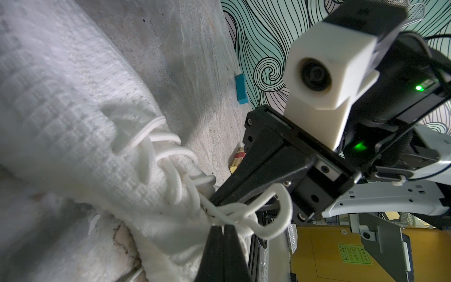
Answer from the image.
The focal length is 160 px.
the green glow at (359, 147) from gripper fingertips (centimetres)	20.2
